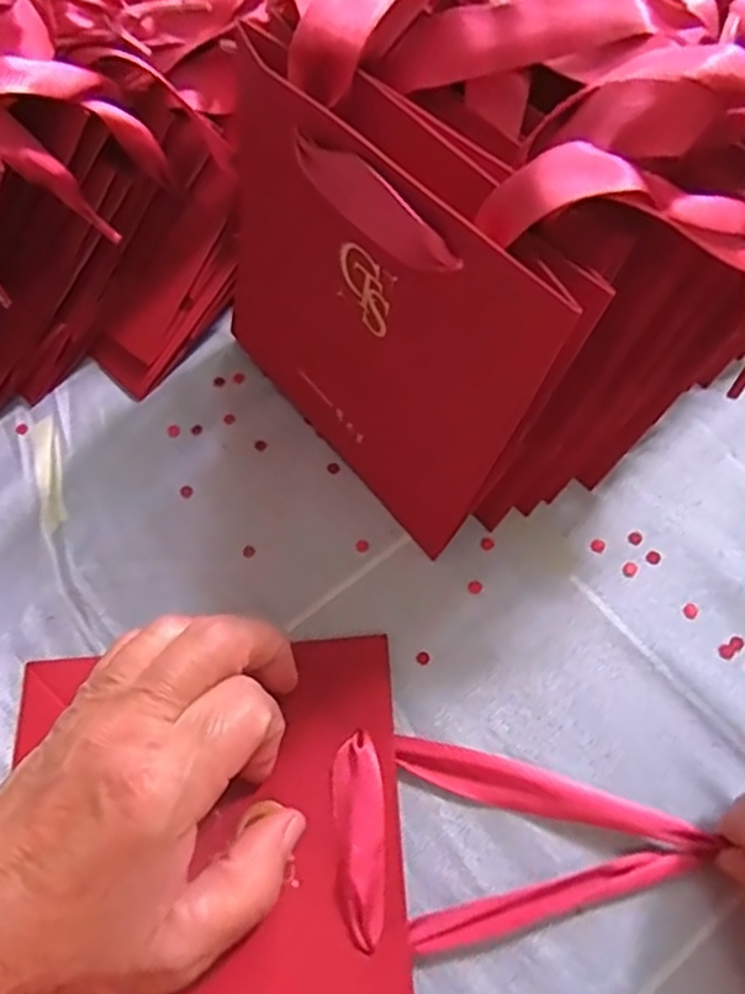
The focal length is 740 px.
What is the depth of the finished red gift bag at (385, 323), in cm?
25.9
